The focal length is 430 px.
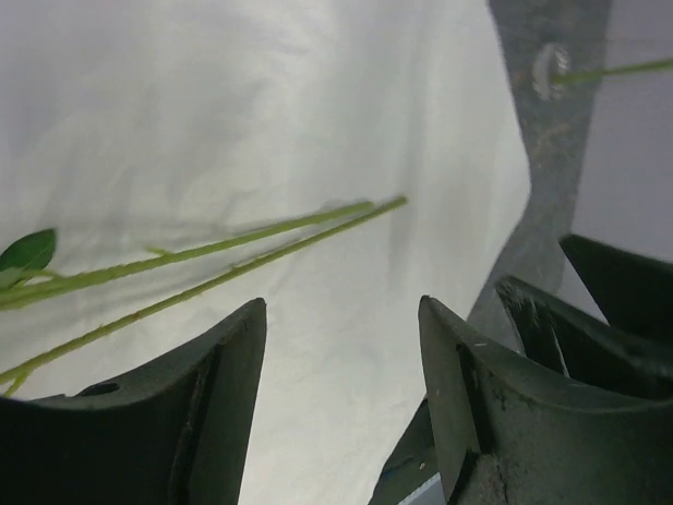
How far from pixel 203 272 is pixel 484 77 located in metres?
0.343

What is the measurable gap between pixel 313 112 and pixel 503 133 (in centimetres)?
28.2

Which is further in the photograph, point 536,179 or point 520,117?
point 536,179

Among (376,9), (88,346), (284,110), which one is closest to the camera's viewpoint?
(88,346)

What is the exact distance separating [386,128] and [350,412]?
0.253m

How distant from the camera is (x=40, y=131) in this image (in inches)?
7.69

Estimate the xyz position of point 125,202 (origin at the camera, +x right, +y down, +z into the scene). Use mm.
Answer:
(-110, -26, 225)

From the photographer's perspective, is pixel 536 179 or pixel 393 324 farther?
pixel 536 179

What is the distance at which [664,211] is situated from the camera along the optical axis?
25.13 inches

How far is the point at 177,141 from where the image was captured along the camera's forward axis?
9.29 inches

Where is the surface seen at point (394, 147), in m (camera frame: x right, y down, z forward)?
(0.049, -0.088, 0.360)

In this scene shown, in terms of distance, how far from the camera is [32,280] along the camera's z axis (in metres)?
0.194

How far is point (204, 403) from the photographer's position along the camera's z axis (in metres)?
0.085

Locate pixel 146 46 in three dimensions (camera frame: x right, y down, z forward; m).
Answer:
(-0.096, -0.105, 0.218)

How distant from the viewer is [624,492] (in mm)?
45

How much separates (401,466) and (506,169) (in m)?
0.364

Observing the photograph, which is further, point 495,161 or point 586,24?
point 586,24

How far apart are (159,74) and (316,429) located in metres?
0.289

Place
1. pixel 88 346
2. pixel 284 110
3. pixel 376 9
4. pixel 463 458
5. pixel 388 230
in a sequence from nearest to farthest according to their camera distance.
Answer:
1. pixel 463 458
2. pixel 88 346
3. pixel 284 110
4. pixel 376 9
5. pixel 388 230

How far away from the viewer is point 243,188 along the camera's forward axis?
0.268 metres

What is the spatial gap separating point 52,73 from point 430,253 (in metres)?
0.334

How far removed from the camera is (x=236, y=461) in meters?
0.109

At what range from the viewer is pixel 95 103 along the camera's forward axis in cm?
20.7
